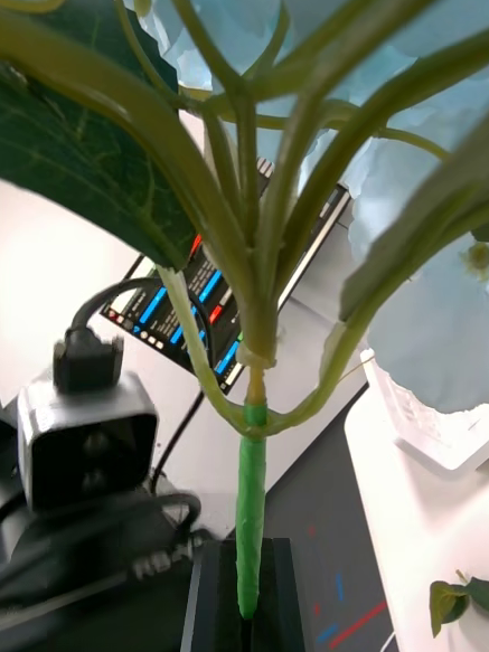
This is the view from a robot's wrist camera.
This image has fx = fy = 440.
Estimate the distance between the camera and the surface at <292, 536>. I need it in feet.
7.8 feet or so.
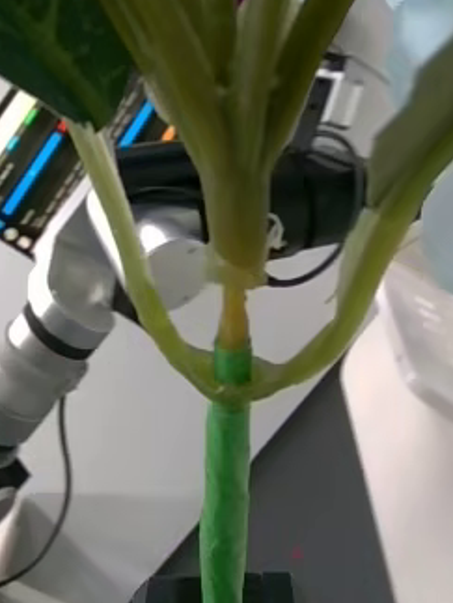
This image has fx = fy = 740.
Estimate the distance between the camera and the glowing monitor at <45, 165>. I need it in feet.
6.3 feet or so.
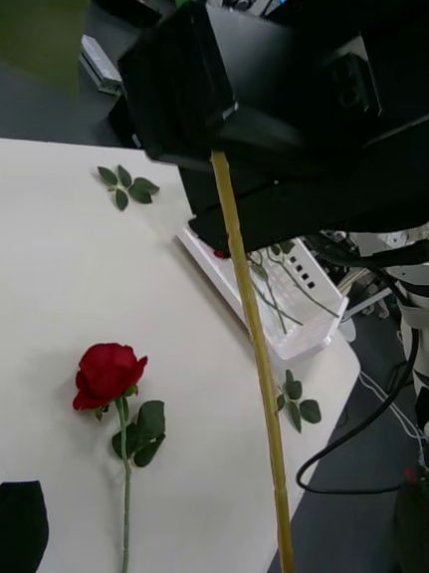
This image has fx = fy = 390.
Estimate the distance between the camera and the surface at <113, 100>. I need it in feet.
8.5 feet or so.
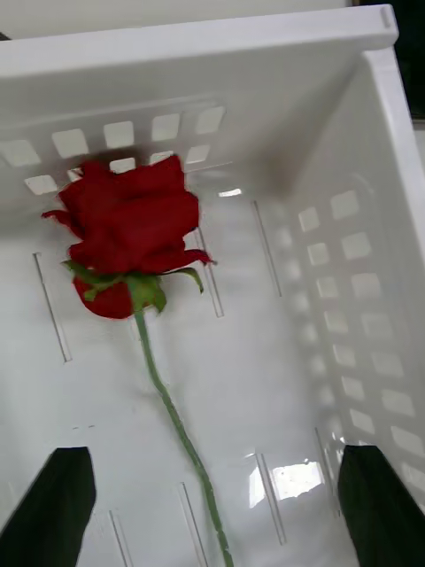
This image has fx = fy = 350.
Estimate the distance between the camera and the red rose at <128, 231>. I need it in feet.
0.6 feet or so.
